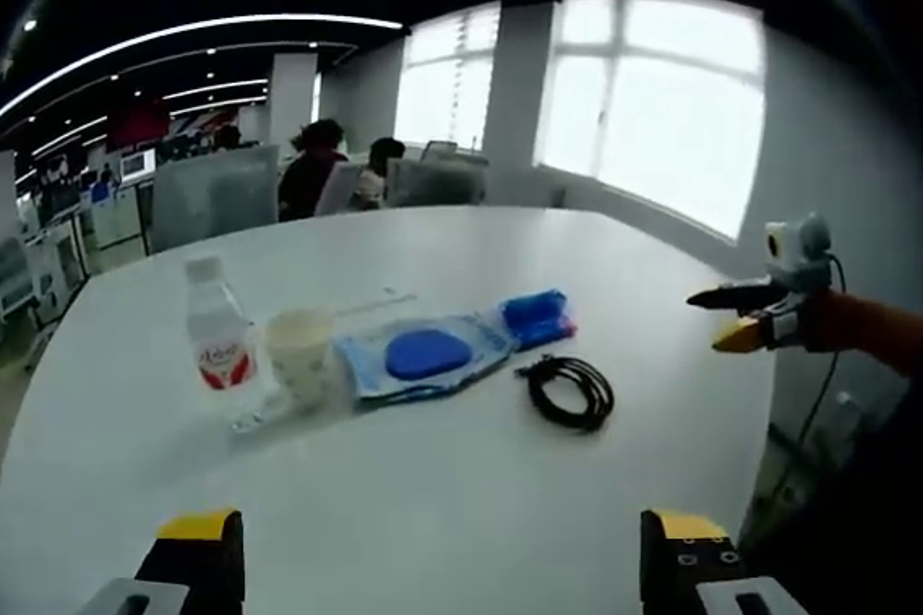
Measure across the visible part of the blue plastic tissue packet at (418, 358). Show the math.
Real size ≈ 21.4 cm
Edges: (351, 368), (515, 345)
Size in the image = √((515 − 351)² + (368 − 345)²) = 166 px
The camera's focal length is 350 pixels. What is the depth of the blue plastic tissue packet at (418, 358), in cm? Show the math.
Depth = focal length × real size / size in the image = 350 × 21.4 / 166 = 45.1 cm
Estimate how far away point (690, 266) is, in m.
1.09
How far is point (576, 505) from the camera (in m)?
0.28
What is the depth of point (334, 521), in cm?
24.7
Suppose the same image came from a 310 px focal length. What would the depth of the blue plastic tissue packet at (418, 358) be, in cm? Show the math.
Depth = focal length × real size / size in the image = 310 × 21.4 / 166 = 40.0 cm
